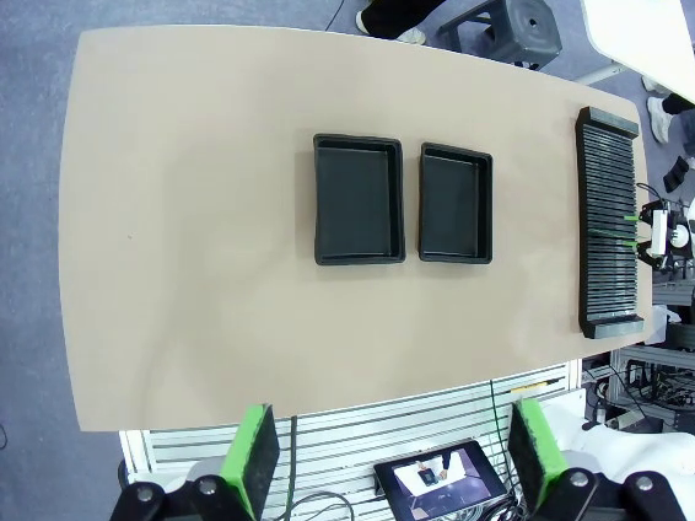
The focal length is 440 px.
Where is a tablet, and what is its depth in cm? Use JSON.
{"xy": [432, 484], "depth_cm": 81.5}
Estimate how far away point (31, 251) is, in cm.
109.5
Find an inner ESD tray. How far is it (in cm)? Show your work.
Pixel: (359, 168)
Edge pixels: (316, 199), (402, 198)
Size in pixels = sqrt((402 - 316)^2 + (199 - 198)^2) = 86 px
Actual size ≈ 13.1 cm
Depth = focal length * actual size / size in pixels = 440 * 13.1 / 86 = 67.0 cm
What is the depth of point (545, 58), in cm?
146.2
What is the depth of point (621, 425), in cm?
202.7
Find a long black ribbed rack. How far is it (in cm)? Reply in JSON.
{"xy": [604, 135], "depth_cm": 85.6}
